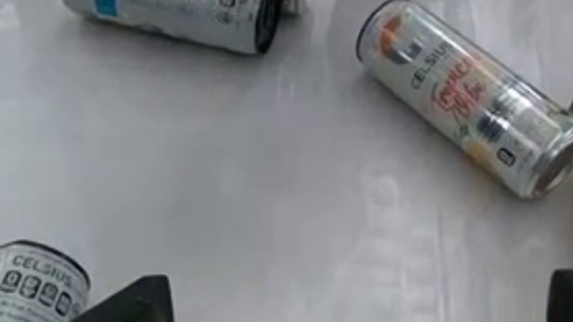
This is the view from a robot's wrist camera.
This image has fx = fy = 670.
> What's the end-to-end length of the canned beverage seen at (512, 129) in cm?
16.0
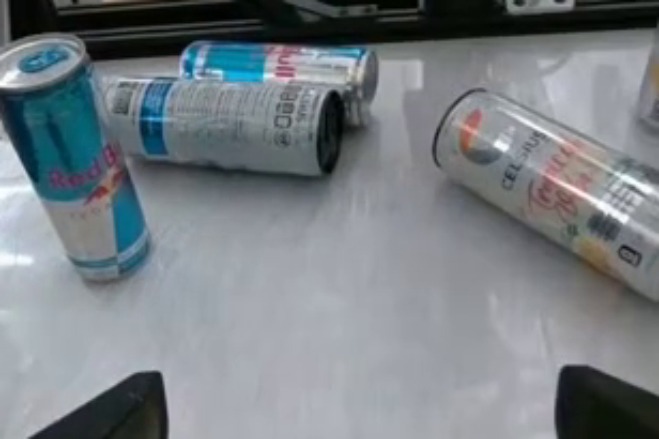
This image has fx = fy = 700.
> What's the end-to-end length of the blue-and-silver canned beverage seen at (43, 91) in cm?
13.6
